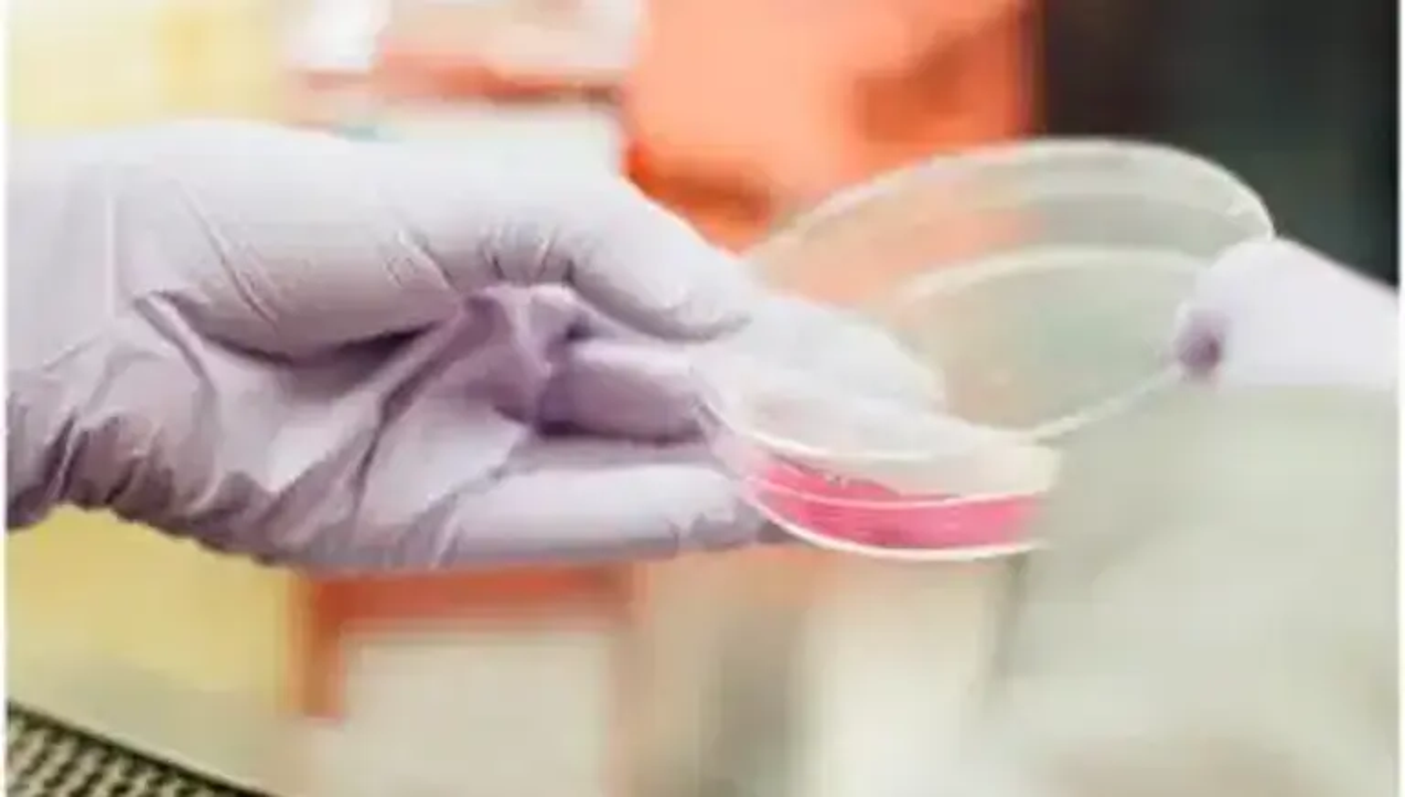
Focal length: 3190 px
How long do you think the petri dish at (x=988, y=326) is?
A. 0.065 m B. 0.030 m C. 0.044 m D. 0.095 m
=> D.
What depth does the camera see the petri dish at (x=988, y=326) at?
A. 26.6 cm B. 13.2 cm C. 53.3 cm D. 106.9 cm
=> C.
